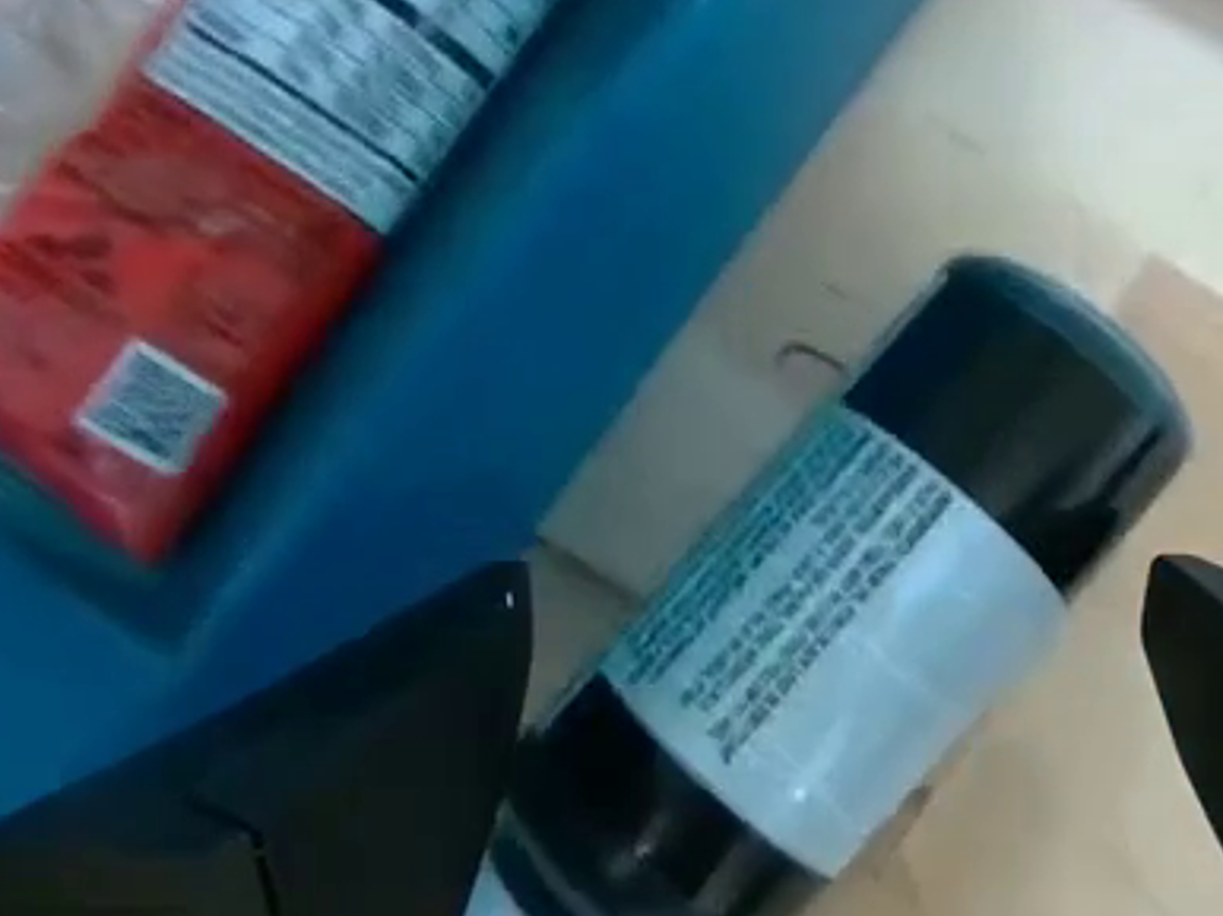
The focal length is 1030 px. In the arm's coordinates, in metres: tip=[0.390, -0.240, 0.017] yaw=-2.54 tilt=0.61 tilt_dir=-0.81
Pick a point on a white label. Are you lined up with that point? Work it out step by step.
White label: at (850, 622)
Going straight down, the gripper lands at: (865, 614)
Gap right in the image ≈ -0.001 m
Gap up in the image ≈ -0.002 m
Image right, in the arm's axes = (cos(yaw), sin(yaw)) = (cos(-2.54), sin(-2.54)) = (-0.824, -0.566)
Image up, in the arm's axes = (-sin(yaw), cos(yaw)) = (0.566, -0.824)
Move = gap right * image right + gap up * image up = -0.001 * (-0.824, -0.566) + (-0.002) * (0.566, -0.824) = (0.000, 0.002) m
New position = tip + move = (0.390, -0.240) + (0.000, 0.002) = (0.390, -0.238) m
Distance to move = sqrt(0.000^2 + 0.002^2) = 0.002 m
Lined up (within 0.02 m)? 0.002 < 0.02, so yes
